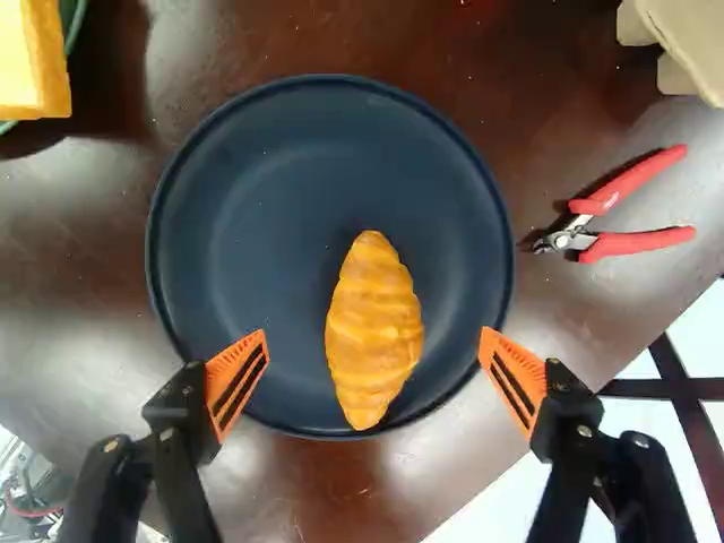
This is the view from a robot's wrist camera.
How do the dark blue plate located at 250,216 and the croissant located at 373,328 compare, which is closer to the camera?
The croissant

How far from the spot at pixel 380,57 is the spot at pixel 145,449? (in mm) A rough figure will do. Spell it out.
Two hundred fifty millimetres

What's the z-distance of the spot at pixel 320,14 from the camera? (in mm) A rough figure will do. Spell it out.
One hundred seventy-five millimetres

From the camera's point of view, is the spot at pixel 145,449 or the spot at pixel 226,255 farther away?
The spot at pixel 226,255

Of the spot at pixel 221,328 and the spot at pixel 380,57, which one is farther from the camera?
The spot at pixel 221,328

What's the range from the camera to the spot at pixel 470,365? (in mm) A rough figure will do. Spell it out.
Two hundred eight millimetres

